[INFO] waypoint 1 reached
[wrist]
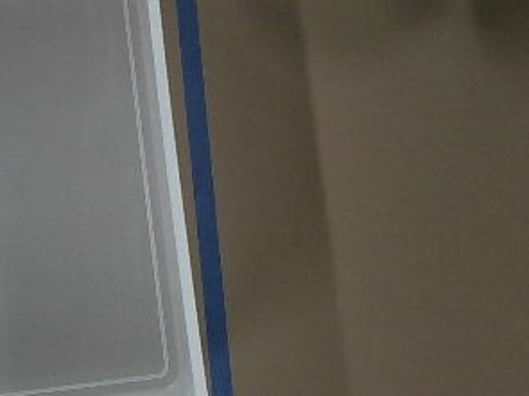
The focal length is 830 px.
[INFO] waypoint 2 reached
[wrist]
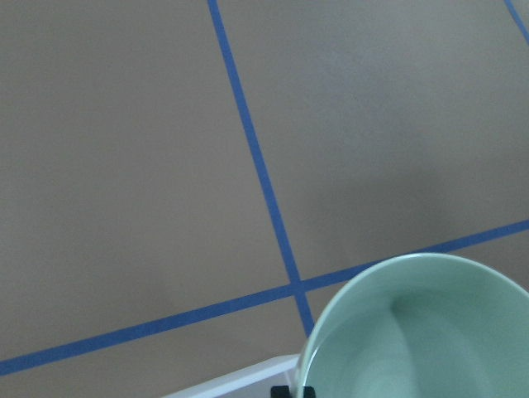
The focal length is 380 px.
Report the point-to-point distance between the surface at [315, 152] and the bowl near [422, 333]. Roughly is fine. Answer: 208 mm
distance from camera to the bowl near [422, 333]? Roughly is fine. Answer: 209 mm
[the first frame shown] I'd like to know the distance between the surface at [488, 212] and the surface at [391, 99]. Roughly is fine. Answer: 74 mm
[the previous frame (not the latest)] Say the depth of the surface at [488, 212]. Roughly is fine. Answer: 423 mm
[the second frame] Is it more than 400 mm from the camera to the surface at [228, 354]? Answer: No
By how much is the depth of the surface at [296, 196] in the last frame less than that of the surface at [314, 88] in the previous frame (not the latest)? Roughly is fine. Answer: 59 mm
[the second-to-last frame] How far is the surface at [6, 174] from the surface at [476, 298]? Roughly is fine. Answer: 238 mm
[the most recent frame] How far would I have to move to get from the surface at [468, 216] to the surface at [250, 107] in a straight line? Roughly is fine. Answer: 247 mm
